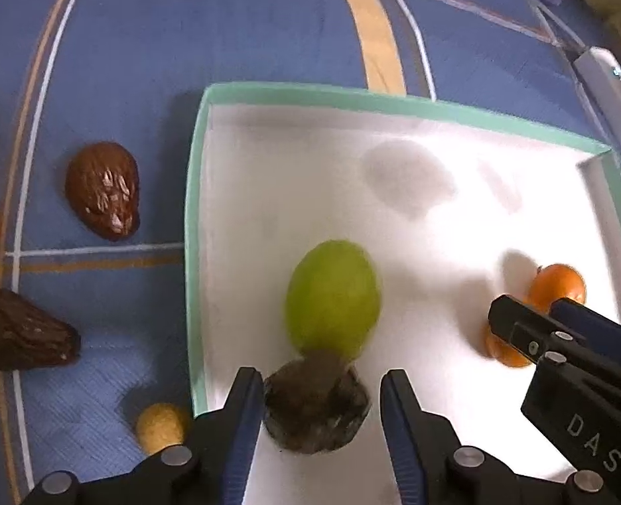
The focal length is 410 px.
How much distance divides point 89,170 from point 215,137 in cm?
6.5

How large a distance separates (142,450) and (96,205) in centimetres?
9.9

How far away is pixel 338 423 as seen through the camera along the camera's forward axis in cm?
12.1

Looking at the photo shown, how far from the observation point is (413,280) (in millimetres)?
195

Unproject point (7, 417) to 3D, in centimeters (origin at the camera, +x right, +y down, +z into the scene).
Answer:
(-13.4, 7.1, 13.1)

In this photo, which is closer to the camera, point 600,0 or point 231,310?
point 231,310

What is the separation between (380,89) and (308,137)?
2.41 inches

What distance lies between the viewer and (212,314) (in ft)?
0.546

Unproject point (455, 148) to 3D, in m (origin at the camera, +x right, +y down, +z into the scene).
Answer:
(0.087, -0.063, 0.229)

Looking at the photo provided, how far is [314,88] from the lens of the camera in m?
0.182

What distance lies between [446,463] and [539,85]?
0.323 meters

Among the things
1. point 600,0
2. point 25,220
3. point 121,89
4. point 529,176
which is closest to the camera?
point 25,220

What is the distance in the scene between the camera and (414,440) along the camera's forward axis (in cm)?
7.8

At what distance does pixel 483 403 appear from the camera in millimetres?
183

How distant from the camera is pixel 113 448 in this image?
14.1 centimetres

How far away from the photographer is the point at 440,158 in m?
0.224

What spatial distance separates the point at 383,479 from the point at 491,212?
159 mm

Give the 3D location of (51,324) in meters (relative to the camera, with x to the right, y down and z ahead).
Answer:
(-0.104, 0.028, 0.137)

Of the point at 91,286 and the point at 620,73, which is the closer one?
the point at 91,286

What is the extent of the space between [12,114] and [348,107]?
18.5 cm

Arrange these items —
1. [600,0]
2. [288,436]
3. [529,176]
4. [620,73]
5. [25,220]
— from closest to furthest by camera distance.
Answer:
[288,436] < [25,220] < [529,176] < [620,73] < [600,0]

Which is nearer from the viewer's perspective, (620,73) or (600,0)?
(620,73)

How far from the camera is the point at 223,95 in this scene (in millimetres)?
174
